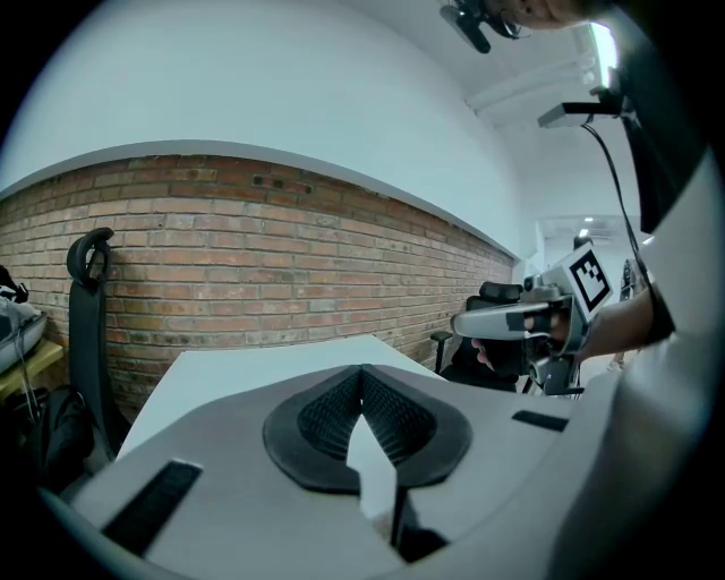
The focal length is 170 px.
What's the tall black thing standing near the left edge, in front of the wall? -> It looks like the back of a black office chair with a headrest.
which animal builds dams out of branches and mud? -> a beaver
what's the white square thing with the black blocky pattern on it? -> a fiducial marker tag
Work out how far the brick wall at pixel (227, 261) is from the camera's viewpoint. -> 48.6 centimeters.
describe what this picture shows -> A fisheye view past a gripper's black textured fingers to a white tabletop and a brick wall, with a person on the right holding a similar-looking device that has a marker tag on it.
